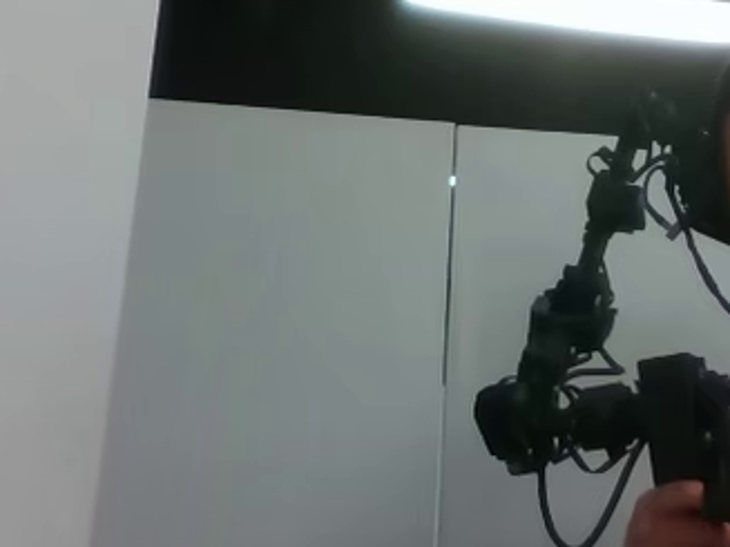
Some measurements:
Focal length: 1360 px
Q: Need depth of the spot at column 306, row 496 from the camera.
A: That's 138.9cm.
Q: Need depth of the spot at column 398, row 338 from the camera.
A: That's 146.9cm.
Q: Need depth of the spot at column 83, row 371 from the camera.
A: That's 90.7cm.
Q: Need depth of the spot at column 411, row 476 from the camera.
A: That's 140.3cm.
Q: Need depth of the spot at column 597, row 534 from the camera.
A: That's 135.8cm.
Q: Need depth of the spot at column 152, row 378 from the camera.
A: That's 143.3cm.
